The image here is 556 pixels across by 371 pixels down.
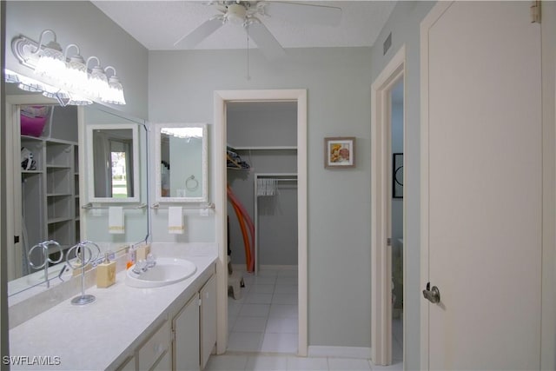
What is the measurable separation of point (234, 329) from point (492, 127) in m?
2.66

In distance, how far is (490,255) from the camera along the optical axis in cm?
86

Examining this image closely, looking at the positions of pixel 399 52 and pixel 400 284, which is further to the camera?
pixel 400 284

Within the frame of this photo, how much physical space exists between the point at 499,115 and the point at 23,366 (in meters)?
1.81

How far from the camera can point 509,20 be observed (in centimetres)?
78

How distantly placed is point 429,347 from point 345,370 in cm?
113

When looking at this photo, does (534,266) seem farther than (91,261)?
No

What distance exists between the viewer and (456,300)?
3.33 feet

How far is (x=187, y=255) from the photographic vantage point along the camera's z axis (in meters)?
2.26

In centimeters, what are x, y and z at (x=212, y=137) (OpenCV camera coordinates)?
(-56, -41, 224)

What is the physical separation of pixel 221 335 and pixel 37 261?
4.92 feet

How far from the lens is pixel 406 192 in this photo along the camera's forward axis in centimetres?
152

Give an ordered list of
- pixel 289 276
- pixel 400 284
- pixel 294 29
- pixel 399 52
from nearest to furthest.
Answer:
pixel 399 52
pixel 294 29
pixel 400 284
pixel 289 276

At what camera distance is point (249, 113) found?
4.15 meters

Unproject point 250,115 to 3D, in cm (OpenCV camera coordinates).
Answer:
(-43, -110, 414)

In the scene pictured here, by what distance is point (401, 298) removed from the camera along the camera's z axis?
2.82 meters

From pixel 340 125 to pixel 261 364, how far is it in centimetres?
207

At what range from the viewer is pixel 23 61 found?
1240 mm

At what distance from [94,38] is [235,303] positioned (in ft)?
9.45

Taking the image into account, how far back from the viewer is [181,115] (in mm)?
2258

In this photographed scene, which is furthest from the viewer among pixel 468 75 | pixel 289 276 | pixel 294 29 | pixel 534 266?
pixel 289 276

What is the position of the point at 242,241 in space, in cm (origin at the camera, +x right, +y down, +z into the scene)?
(-57, 91, 425)

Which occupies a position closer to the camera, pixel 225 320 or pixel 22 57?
pixel 22 57
